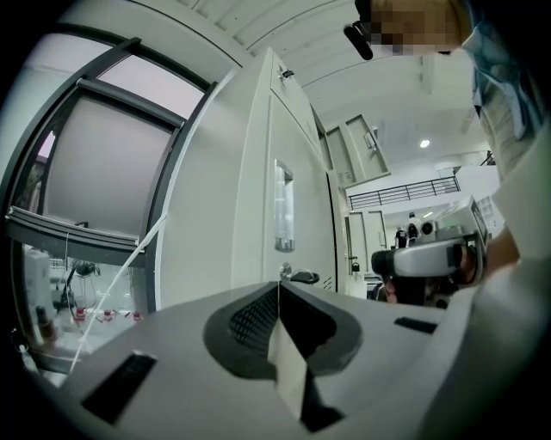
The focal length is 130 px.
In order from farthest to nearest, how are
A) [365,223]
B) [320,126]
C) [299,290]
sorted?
[365,223] → [320,126] → [299,290]

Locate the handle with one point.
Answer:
[283, 207]

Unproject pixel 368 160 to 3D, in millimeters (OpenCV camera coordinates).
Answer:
(417, -278, 491)

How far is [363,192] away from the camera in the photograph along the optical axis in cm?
486.5

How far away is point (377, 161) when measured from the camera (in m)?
0.46

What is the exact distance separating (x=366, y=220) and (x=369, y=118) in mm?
1435

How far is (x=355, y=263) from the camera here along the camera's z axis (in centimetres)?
71.6

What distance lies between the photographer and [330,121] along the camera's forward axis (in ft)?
4.40

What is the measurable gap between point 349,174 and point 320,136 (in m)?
0.34

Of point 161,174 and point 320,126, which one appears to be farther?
point 320,126

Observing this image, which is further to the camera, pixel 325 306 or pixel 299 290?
pixel 299 290

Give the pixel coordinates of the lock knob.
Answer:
(297,277)

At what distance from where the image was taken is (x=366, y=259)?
0.70 m

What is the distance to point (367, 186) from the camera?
4.80 meters

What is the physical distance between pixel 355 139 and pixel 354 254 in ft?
2.18

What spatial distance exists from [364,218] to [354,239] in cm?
15.6

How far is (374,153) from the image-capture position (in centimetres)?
46.9

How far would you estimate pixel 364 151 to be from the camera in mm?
504

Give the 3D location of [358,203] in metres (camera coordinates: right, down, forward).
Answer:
(3.452, -0.744, 4.931)
